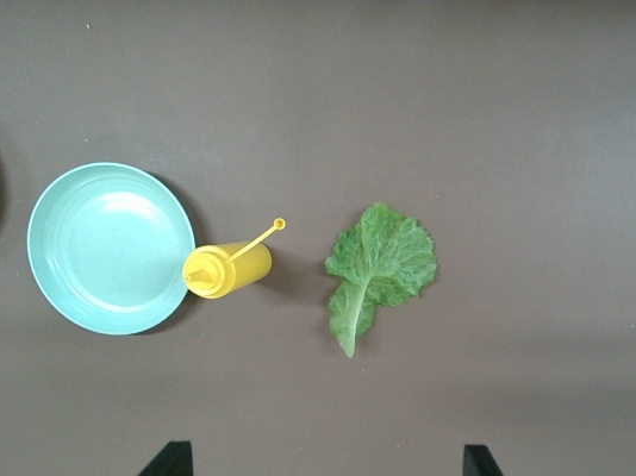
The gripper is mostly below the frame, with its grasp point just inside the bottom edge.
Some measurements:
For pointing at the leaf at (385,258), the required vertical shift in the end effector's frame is up.
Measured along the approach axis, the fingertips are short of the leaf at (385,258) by 37 cm.
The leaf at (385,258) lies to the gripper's right.
